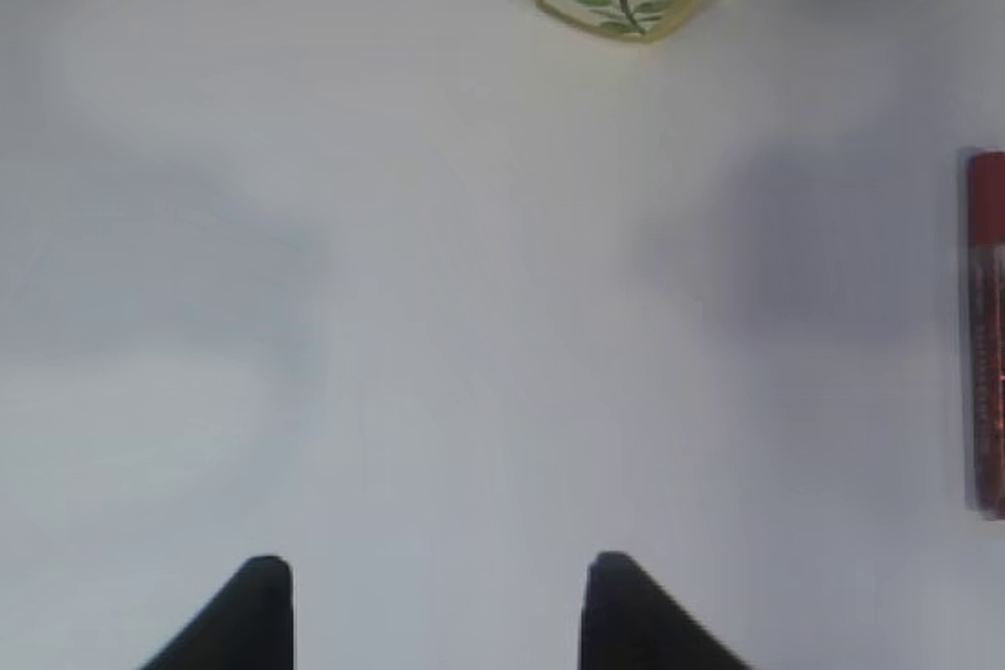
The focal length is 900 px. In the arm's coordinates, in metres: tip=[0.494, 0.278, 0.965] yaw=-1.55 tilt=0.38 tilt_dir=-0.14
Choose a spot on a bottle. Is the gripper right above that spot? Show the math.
Bottle: pixel (624, 4)
Going straight down, the gripper lands at: (390, 473)
Offset right in the image ≈ 0.073 m
Offset up in the image ≈ 0.156 m
Image right, in the arm's axes = (cos(yaw), sin(yaw)) = (cos(-1.55), sin(-1.55)) = (0.021, -1.000)
Image up, in the arm's axes = (-sin(yaw), cos(yaw)) = (1.000, 0.021)
Move = offset right × image right + offset up × image up = 0.073 × (0.021, -1.000) + 0.156 × (1.000, 0.021) = (0.158, -0.070) m
Target = tip + move = (0.494, 0.278) + (0.158, -0.070) = (0.652, 0.208) m
Distance to move = √(0.158² + (-0.070)²) = 0.173 m
Lined up (within 0.02 m)? 0.173 ≥ 0.02, so no
